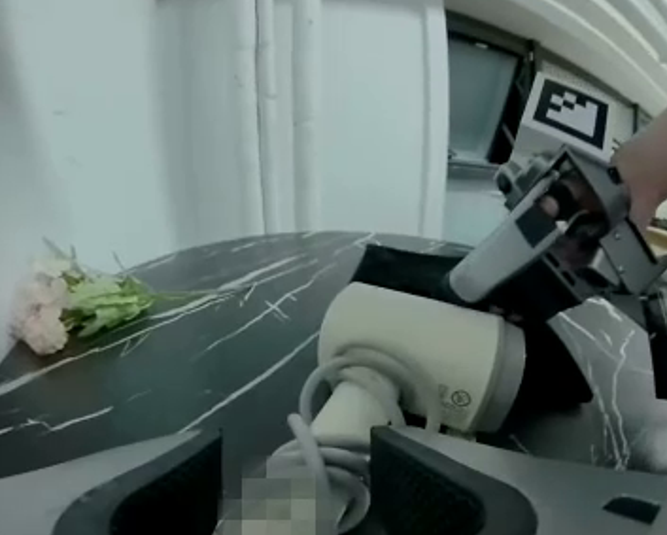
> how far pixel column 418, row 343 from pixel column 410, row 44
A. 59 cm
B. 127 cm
B. 127 cm
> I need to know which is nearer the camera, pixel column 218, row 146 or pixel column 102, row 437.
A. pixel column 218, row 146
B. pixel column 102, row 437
B. pixel column 102, row 437
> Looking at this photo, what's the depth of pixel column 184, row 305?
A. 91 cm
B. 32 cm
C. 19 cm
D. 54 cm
B. 32 cm
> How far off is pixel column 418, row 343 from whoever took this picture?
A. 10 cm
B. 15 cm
B. 15 cm
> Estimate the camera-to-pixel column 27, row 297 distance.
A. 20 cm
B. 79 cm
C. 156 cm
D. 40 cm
A. 20 cm
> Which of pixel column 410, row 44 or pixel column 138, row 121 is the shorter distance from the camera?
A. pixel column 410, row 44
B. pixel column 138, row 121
B. pixel column 138, row 121
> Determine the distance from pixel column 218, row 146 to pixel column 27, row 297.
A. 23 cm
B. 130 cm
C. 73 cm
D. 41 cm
C. 73 cm
